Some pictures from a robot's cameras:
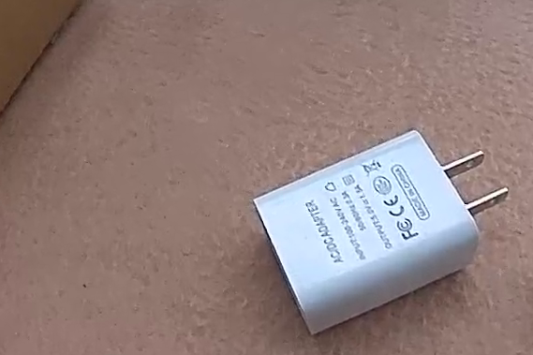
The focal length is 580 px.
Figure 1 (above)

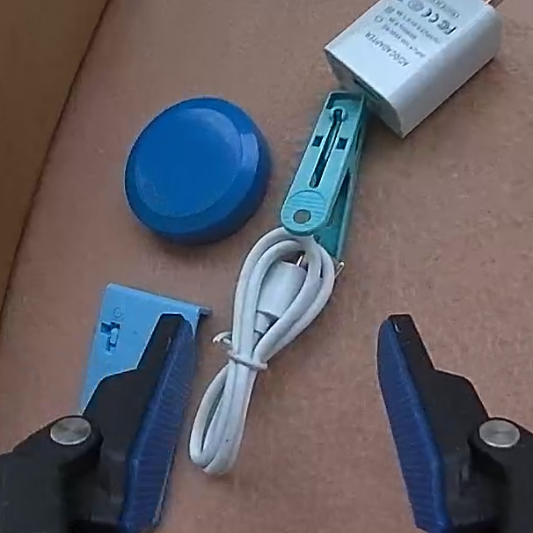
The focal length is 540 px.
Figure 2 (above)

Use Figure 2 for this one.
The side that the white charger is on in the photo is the right.
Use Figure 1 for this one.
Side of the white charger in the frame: right.
